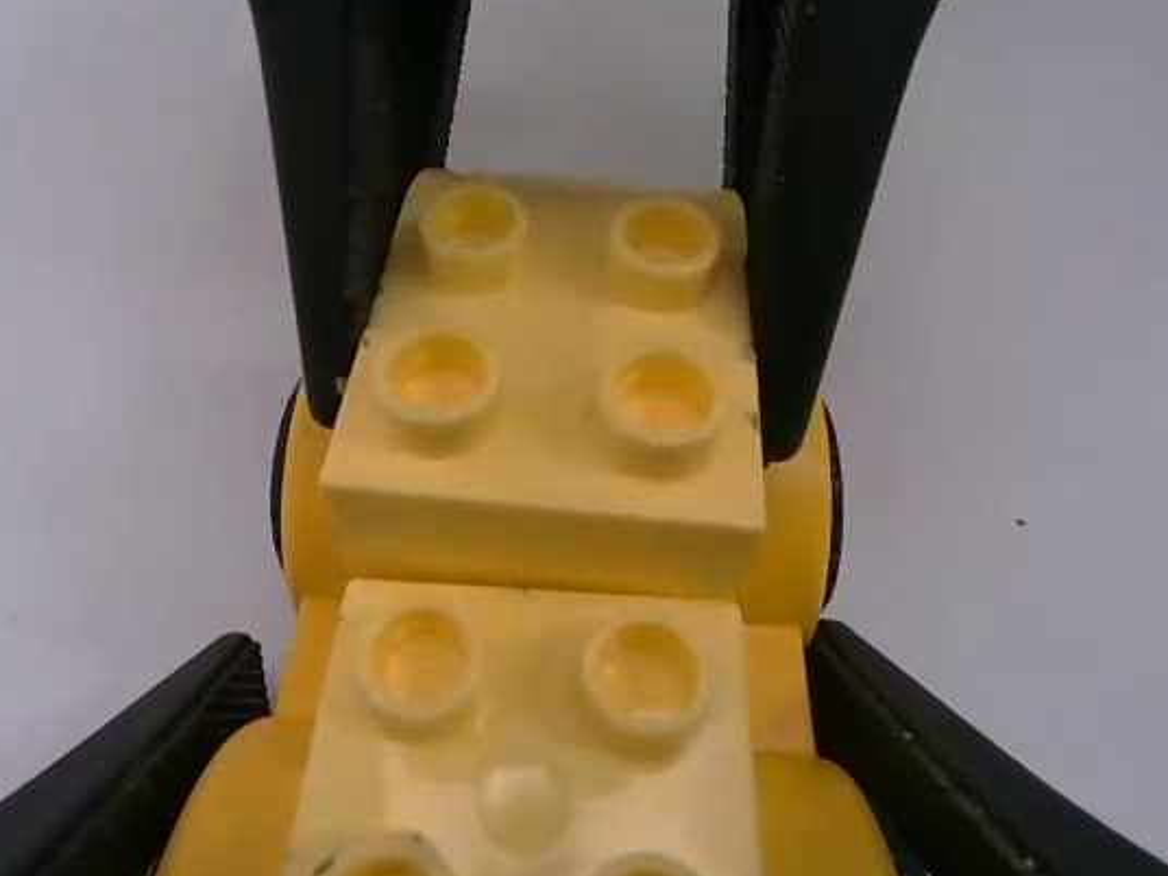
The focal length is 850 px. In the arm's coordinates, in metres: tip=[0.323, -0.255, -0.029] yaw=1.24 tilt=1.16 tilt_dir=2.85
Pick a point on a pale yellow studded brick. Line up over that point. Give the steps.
Pale yellow studded brick: pixel (517, 731)
Spot straight below the gripper: (528, 676)
Offset right in the image ≈ 0.002 m
Offset up in the image ≈ -0.015 m
Image right, in the arm's axes = (cos(yaw), sin(yaw)) = (cos(1.24), sin(1.24)) = (0.325, 0.946)
Image up, in the arm's axes = (-sin(yaw), cos(yaw)) = (-0.946, 0.325)
Move = offset right * image right + offset up * image up = 0.002 * (0.325, 0.946) + (-0.015) * (-0.946, 0.325) = (0.015, -0.003) m
New position = tip + move = (0.323, -0.255) + (0.015, -0.003) = (0.338, -0.258) m
Length of the move = sqrt(0.015^2 + (-0.003)^2) = 0.015 m
Lined up already (within 0.02 m)? 0.015 < 0.02, so yes
